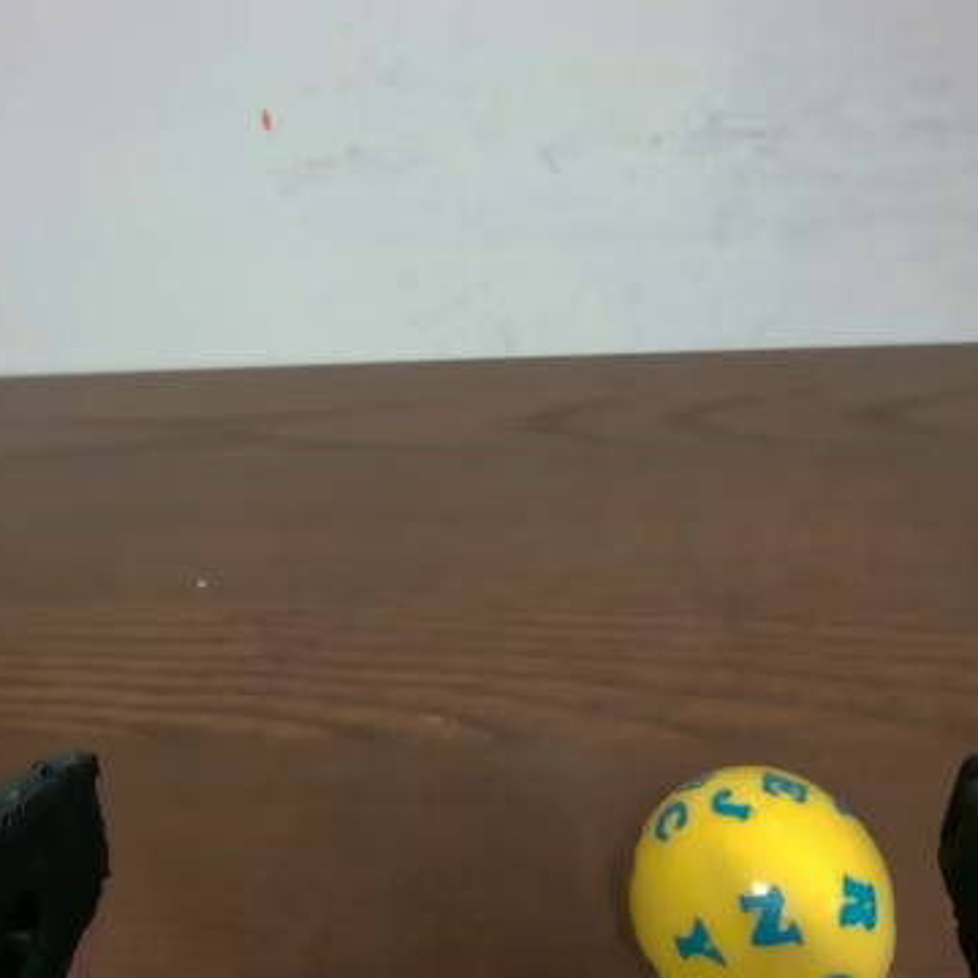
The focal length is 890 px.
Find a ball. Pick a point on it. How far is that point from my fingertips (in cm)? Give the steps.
Where the fingertips would meet: pixel (502, 803), depth ≈ 9.5 cm
Ball: pixel (762, 881), depth ≈ 20.0 cm
Forward = object depth - fingertip depth = 20.0 - 9.5 = 10.5 cm
Right of the fingertips ≈ 5.8 cm
Down from the fingertips ≈ 5.5 cm
Total distance = sqrt(forward^2 + right^2 + down^2) = sqrt(10.5^2 + 5.8^2 + 5.5^2) = 13.2 cm
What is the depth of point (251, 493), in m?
0.480
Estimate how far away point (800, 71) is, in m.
0.495
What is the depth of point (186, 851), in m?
0.288
